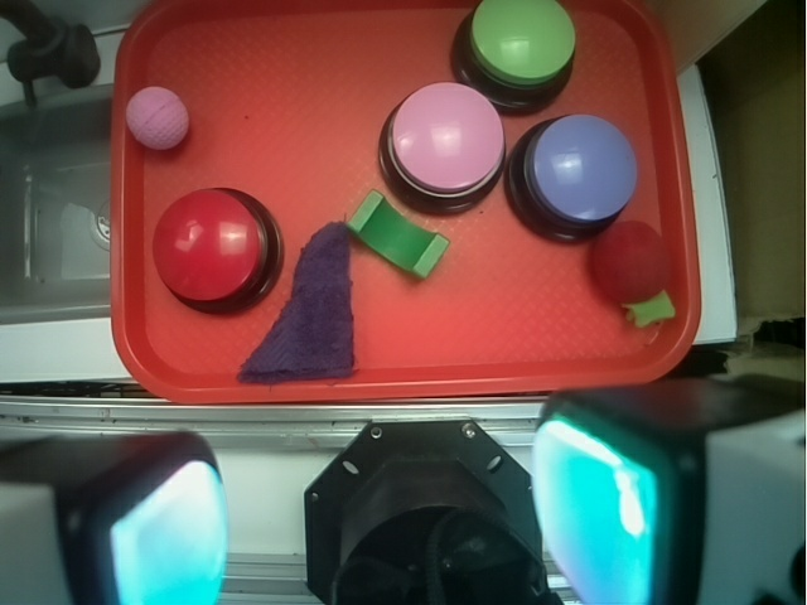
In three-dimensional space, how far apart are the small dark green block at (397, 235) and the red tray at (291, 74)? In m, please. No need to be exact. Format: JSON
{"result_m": 0.14}
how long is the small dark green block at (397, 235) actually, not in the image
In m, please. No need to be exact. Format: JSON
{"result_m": 0.06}
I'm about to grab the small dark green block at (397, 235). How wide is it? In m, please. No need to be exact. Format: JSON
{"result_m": 0.03}
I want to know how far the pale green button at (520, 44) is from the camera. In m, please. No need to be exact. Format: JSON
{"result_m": 0.27}
